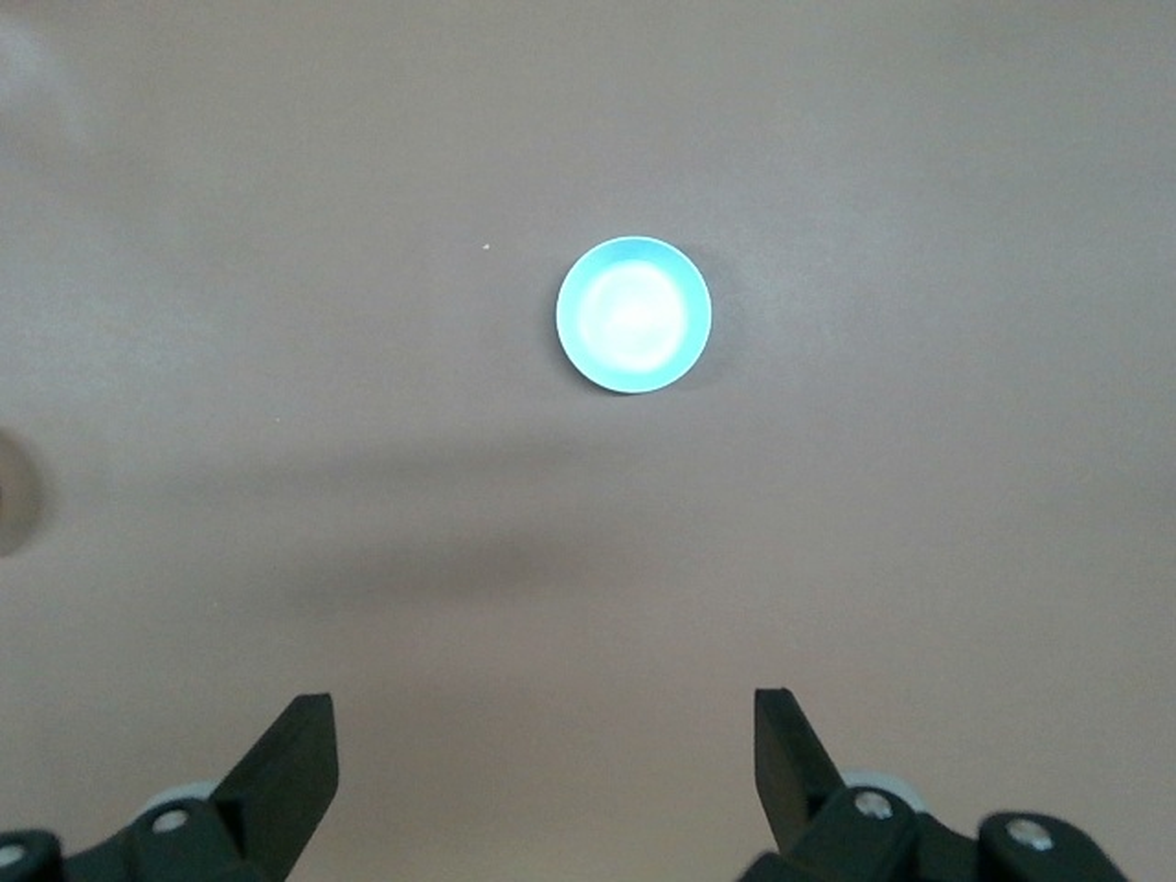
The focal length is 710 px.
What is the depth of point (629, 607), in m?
0.623
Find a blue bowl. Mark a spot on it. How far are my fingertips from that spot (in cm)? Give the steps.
Where the fingertips would meet: pixel (545, 702), depth ~ 16.4 cm
Blue bowl: pixel (634, 298), depth ~ 58.7 cm
Forward = object depth - fingertip depth = 58.7 - 16.4 = 42.3 cm
Right of the fingertips ~ 4.6 cm
Down from the fingertips ~ -18.0 cm
Distance = sqrt(forward**2 + right**2 + down**2) = sqrt(42.3**2 + 4.6**2 + (-18.0)**2) = 46.2 cm
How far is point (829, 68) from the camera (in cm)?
56.6
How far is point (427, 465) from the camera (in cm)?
61.3
